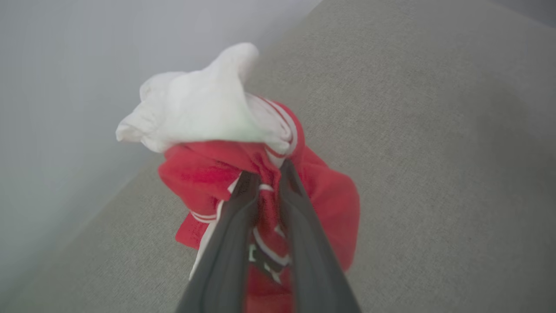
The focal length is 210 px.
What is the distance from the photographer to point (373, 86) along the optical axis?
0.307 metres

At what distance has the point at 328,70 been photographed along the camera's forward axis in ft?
1.100

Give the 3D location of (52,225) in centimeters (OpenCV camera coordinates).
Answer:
(-44.6, 15.1, 40.0)

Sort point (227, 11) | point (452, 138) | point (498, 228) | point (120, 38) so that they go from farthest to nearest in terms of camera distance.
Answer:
point (227, 11), point (120, 38), point (452, 138), point (498, 228)

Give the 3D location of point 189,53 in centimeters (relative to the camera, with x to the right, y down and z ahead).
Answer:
(-17.9, -20.2, 43.6)

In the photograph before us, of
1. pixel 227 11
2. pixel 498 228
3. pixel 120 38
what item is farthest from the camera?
pixel 227 11

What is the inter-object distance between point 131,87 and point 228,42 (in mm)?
235

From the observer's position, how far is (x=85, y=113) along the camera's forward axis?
0.347m

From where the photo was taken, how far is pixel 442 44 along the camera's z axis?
0.330 m

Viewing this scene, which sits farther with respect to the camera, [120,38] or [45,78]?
[120,38]

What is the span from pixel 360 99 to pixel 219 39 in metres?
0.350

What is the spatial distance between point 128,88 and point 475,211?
21.53 inches

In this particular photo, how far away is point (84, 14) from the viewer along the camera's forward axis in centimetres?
27.8

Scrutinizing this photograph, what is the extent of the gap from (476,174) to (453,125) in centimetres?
6.6

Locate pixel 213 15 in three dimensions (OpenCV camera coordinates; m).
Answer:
(-0.127, -0.278, 0.431)

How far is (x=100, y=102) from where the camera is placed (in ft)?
1.169

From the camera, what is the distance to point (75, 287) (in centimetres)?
25.2

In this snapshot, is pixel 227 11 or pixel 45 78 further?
pixel 227 11

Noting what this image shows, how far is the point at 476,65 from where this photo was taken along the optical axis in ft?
1.004

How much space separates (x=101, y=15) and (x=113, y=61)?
0.068 meters

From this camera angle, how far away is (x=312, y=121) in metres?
0.295

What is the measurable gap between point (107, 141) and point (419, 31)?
0.604 meters

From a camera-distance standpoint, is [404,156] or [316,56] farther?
[316,56]
